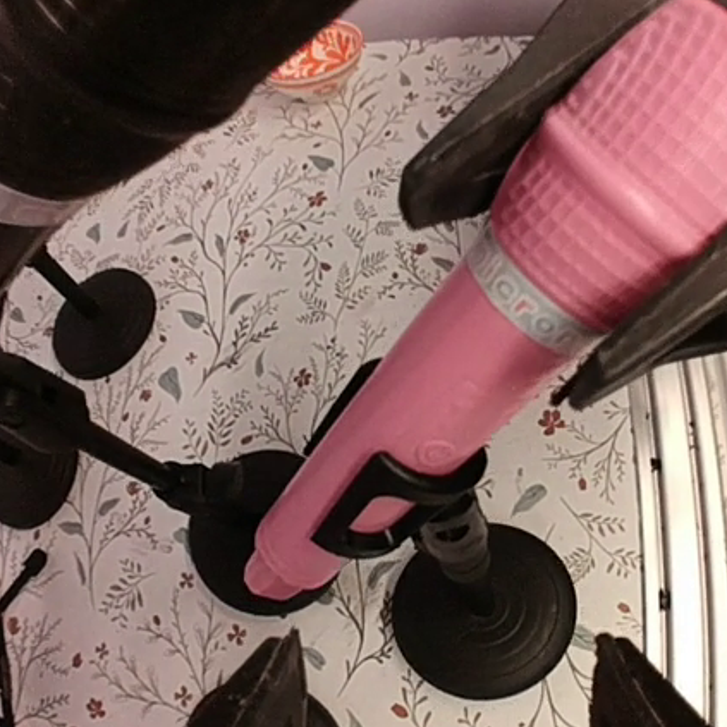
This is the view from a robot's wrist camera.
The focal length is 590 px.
Q1. In a horizontally flipped copy of this image, which side of the black microphone seen at (74, 73) would the pink plastic microphone seen at (684, 124) be on, left or right?
1: right
2: left
A1. 2

Q2. To set a cup down as far from the black microphone seen at (74, 73) as possible, which side of the image should it go on, left or right?
1: right
2: left
A2. 1

Q3. After exchanging the positions of the pink plastic microphone seen at (684, 124) and the black microphone seen at (74, 73), would the camera see the black microphone seen at (74, 73) as the nearer of the two?
1: yes
2: no
A3. 2

Q4. If both were the same real size, which would look bigger in the photo: the black microphone seen at (74, 73) or the pink plastic microphone seen at (684, 124)?
1: the black microphone
2: the pink plastic microphone
A4. 1

